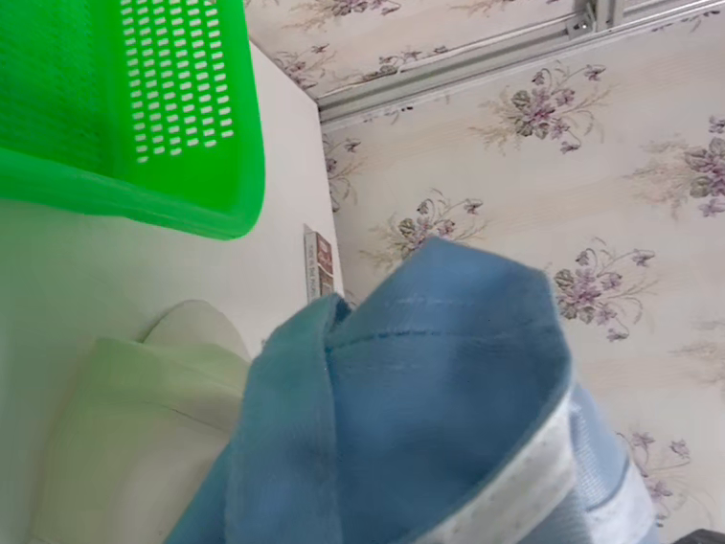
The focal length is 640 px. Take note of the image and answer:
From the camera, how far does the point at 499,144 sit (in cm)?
91.6

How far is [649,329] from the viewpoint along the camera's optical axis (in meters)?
0.86

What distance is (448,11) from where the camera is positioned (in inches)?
31.65

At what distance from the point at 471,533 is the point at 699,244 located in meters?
0.84

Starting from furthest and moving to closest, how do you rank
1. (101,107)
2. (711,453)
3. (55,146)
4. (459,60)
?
(459,60) > (711,453) > (101,107) > (55,146)

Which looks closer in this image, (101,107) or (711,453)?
(101,107)

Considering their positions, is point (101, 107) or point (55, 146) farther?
point (101, 107)

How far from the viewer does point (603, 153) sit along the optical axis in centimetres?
88.2

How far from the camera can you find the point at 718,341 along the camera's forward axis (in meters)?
0.84

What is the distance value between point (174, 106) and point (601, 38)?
2.196ft

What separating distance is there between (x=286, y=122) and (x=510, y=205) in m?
0.34

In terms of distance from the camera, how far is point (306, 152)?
0.81 meters

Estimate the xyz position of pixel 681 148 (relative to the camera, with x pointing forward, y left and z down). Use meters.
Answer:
(0.860, -0.391, -0.149)

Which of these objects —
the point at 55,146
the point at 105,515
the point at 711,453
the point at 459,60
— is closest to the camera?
the point at 105,515

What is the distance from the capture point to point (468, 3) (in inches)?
31.51

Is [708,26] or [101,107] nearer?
[101,107]

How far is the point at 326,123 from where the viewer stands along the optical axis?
0.97 m

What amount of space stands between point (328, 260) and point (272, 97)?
0.19 metres

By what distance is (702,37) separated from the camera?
0.86m

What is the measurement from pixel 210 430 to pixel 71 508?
0.07 meters

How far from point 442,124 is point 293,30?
27.4 centimetres

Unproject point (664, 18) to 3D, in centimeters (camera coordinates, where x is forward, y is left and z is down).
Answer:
(85.9, -37.6, -30.6)

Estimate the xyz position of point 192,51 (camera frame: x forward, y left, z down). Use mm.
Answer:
(413, 116, -140)
